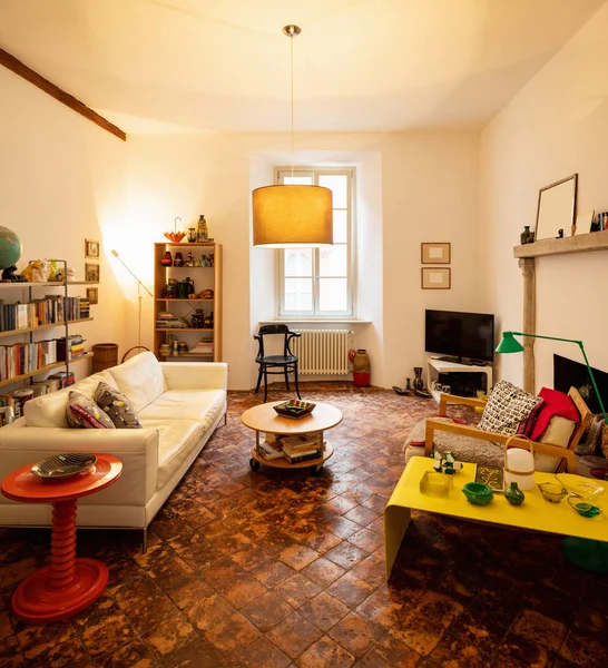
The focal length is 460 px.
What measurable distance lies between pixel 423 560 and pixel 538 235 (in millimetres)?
3186

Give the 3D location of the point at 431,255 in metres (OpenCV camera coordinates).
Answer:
(1.68, -1.03, 5.99)

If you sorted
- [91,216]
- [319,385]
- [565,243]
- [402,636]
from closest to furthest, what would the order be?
[402,636] → [565,243] → [91,216] → [319,385]

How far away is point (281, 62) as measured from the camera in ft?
13.2

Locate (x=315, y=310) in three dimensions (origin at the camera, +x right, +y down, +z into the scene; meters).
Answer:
(0.18, -0.36, 6.86)

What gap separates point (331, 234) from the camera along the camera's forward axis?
3.26 metres

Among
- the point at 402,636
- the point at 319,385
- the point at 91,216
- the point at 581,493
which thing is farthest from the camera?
the point at 319,385

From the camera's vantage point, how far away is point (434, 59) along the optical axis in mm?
3939

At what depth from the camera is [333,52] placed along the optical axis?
151 inches

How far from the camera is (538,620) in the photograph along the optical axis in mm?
1987

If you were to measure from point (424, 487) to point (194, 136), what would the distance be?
5.39m

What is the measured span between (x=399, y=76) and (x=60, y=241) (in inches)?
147

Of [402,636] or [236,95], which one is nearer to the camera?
[402,636]

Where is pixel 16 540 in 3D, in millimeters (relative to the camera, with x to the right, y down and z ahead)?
(-1635, 1174, 2590)

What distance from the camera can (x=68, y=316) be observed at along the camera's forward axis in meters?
4.38

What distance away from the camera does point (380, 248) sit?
19.9 feet

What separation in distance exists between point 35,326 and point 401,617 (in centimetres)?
355

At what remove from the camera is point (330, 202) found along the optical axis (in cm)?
321

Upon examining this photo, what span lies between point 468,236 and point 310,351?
263cm

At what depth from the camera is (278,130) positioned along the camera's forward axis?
19.3 feet

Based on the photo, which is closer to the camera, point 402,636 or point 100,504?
point 402,636

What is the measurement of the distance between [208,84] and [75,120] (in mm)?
1616
